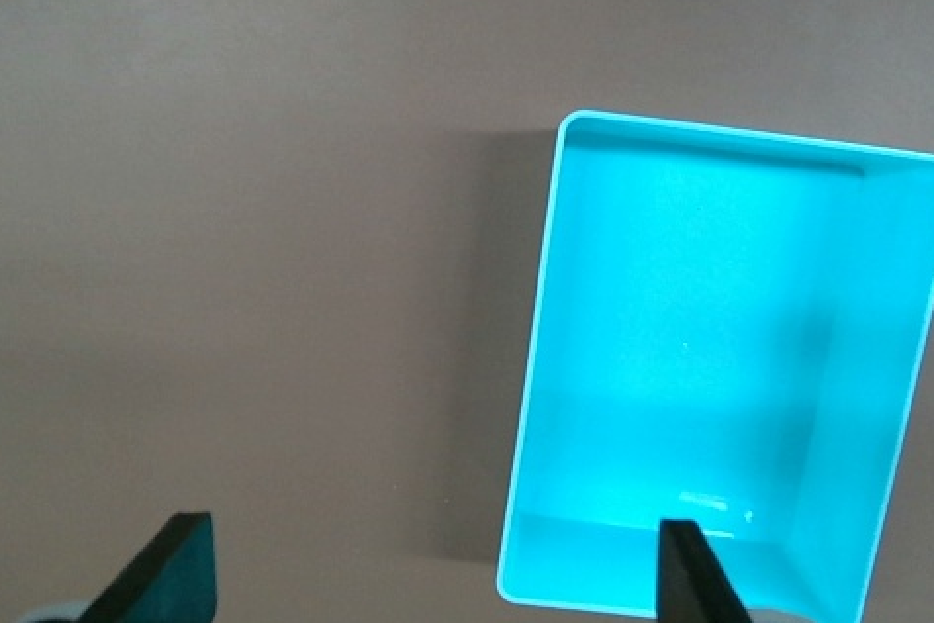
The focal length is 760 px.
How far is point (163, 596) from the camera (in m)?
0.126
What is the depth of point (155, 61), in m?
0.545
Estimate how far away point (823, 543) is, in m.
0.530
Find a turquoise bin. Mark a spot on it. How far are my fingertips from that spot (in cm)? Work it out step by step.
Where the fingertips would meet: pixel (442, 535), depth ≈ 16.4 cm
Turquoise bin: pixel (737, 287), depth ≈ 56.1 cm
Ahead = object depth − fingertip depth = 56.1 − 16.4 = 39.7 cm
Right of the fingertips ≈ 19.2 cm
Down from the fingertips ≈ -4.0 cm
Straight-line distance = √(ahead² + right² + down²) = √(39.7² + 19.2² + (-4.0)²) = 44.3 cm
